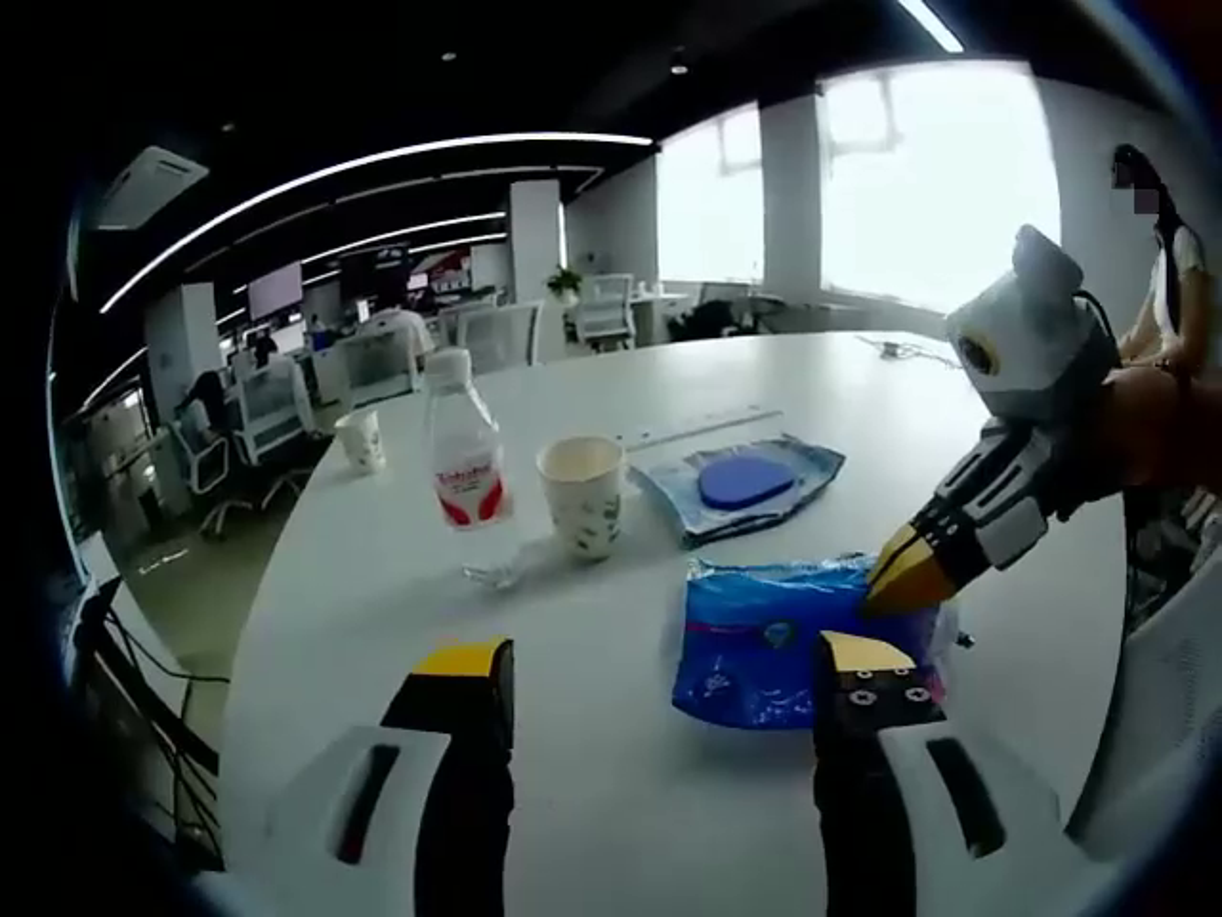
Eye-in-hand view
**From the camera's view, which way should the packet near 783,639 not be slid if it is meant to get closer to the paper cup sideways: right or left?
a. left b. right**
b.

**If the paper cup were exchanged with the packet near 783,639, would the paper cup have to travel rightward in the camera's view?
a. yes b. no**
a.

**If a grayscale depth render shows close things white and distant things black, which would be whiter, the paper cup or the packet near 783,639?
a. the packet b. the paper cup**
a.

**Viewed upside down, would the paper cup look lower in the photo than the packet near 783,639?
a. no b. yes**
b.

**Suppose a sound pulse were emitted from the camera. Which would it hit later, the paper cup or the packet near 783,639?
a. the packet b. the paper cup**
b.

